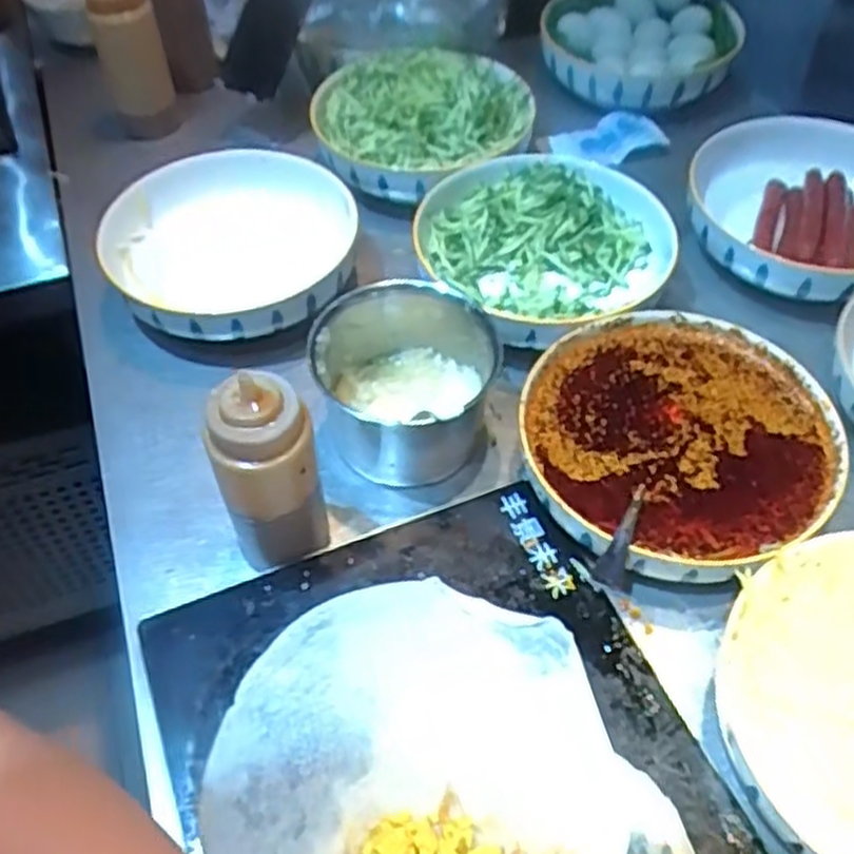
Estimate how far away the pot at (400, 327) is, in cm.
66.2
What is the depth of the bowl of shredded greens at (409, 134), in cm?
89.3
